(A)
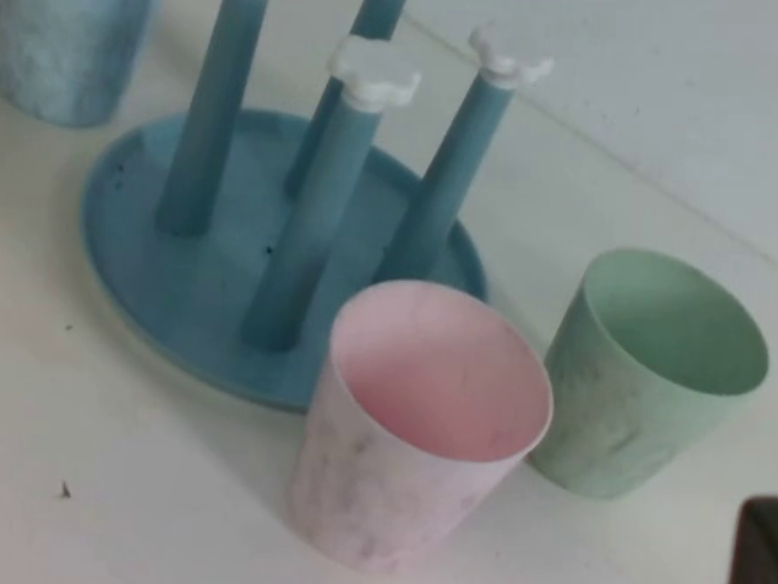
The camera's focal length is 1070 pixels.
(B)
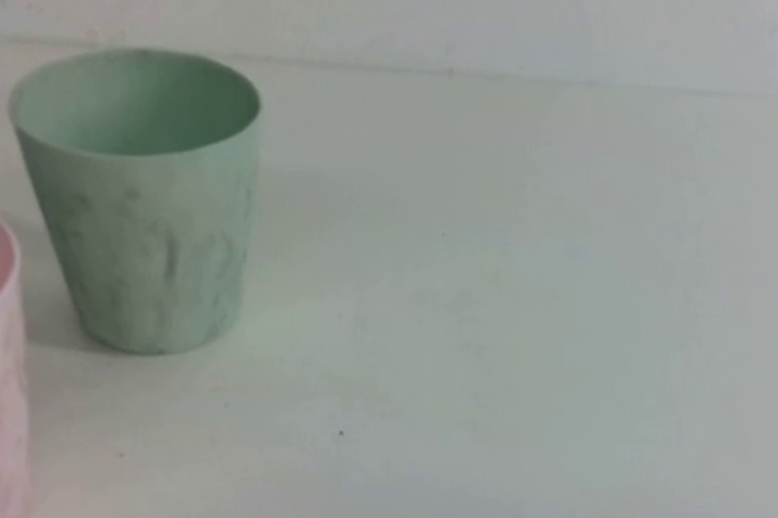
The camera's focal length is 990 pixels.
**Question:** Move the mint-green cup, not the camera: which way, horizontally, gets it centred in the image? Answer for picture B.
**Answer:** Right

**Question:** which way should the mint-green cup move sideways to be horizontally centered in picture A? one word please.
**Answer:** Left

